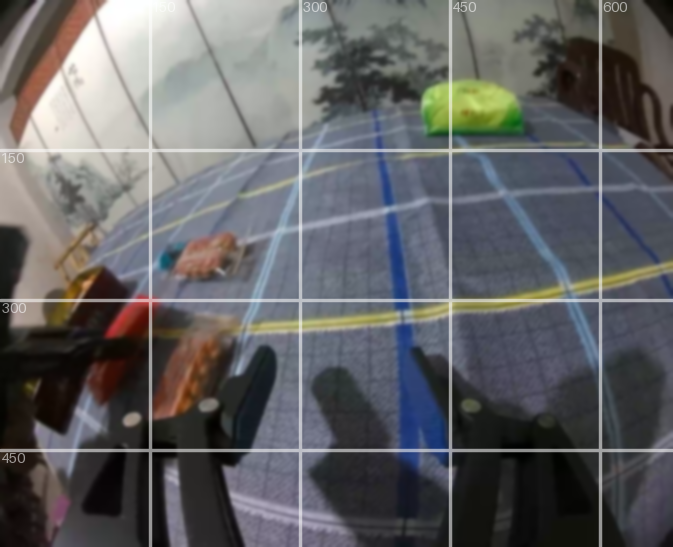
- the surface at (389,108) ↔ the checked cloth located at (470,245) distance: 18.0 in
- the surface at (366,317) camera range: 6.2 in
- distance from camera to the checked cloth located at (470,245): 6.7 in
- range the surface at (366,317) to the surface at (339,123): 18.7 in
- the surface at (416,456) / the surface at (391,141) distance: 14.3 in
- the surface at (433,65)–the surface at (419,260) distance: 41.1 in
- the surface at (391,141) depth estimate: 13.6 in
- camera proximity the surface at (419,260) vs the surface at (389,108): the surface at (419,260)
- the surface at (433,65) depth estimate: 30.7 in
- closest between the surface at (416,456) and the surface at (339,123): the surface at (416,456)
